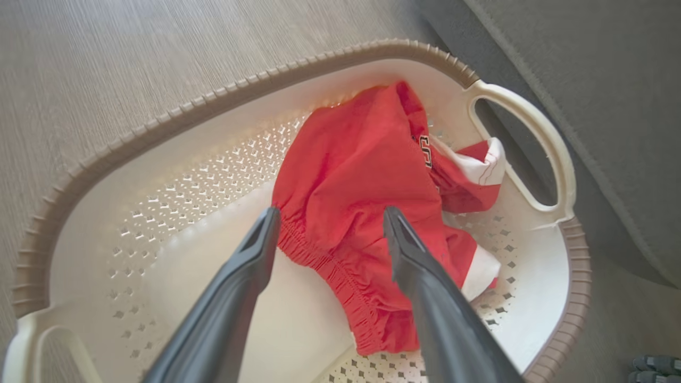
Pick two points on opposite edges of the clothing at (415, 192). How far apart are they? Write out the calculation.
True span ~ 16.6 cm
Edges: (313, 268), (484, 142)
Span in the image = sqrt((484 - 313)**2 + (268 - 142)**2) = 212 px
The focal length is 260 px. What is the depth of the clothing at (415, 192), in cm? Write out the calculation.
Depth = focal length * true span / span in the image = 260 * 16.6 / 212 = 20.4 cm
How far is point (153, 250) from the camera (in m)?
0.18
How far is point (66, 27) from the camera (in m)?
0.30
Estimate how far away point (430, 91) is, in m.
0.21
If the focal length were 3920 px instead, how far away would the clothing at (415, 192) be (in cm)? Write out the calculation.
Depth = focal length * true span / span in the image = 3920 * 16.6 / 212 = 306.9 cm
